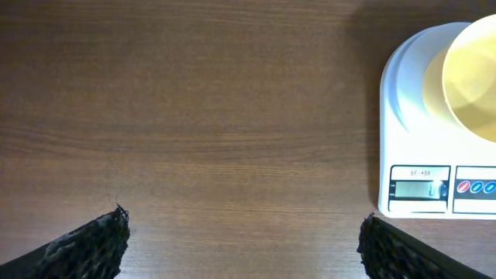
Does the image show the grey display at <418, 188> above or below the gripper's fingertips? above
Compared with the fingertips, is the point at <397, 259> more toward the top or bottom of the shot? bottom
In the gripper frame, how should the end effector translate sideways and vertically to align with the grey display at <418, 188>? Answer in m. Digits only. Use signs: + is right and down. [0.195, 0.103]
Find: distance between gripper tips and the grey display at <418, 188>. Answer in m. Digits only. 0.273
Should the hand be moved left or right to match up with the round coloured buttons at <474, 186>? right
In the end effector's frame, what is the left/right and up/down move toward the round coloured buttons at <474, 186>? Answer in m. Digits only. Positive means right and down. [0.258, 0.100]
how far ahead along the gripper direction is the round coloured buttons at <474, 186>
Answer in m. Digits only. 0.161
